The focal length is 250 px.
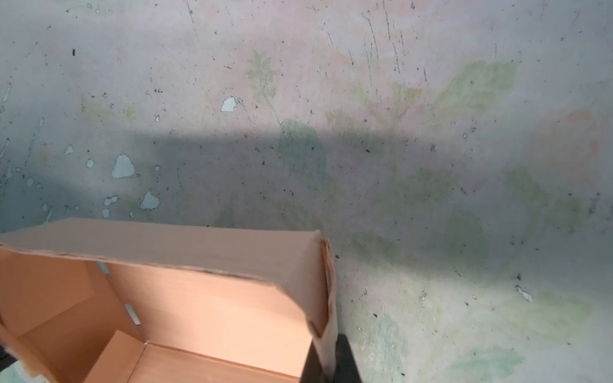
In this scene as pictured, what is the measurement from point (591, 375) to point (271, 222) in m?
0.217

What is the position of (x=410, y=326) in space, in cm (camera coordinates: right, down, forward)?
(6.9, 8.4, 15.6)

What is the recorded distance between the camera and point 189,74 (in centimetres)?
20.4

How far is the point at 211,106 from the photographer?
7.80 inches

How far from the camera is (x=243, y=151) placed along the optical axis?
0.191 meters

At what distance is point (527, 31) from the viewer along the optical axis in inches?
5.82

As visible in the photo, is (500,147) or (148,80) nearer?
(500,147)

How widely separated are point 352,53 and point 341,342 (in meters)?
0.164

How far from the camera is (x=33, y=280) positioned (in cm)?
13.3

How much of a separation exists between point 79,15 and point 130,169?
0.423ft

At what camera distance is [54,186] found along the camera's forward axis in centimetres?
23.2

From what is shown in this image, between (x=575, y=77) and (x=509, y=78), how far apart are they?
0.117 ft

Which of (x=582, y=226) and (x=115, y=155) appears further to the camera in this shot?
(x=115, y=155)

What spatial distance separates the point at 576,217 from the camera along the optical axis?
13.6 centimetres

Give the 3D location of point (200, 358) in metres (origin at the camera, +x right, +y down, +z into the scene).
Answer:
(-0.068, 0.102, 0.164)

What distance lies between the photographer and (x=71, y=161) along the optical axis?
228mm

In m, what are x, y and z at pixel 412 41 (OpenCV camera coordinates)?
(0.070, -0.092, 0.164)

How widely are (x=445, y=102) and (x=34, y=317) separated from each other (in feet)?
0.826

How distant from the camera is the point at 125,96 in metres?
0.217

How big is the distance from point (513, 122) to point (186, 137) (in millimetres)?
225

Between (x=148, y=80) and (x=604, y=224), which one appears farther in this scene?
(x=148, y=80)
